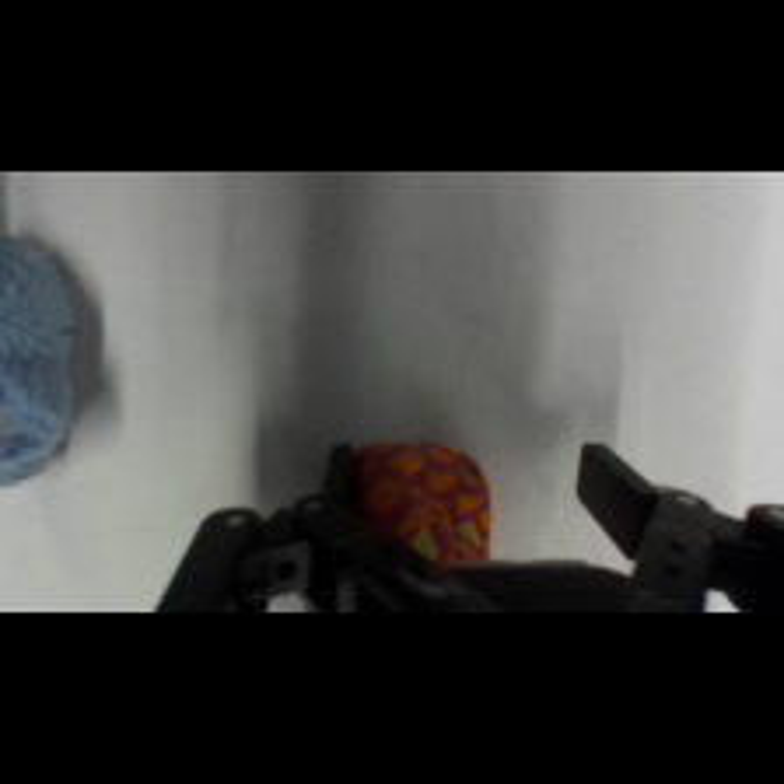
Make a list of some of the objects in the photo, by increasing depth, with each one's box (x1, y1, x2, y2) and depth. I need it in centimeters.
blue fuzzy cloth: [0, 238, 74, 486]; 12.8 cm
orange patterned beanbag: [354, 444, 490, 570]; 13.1 cm

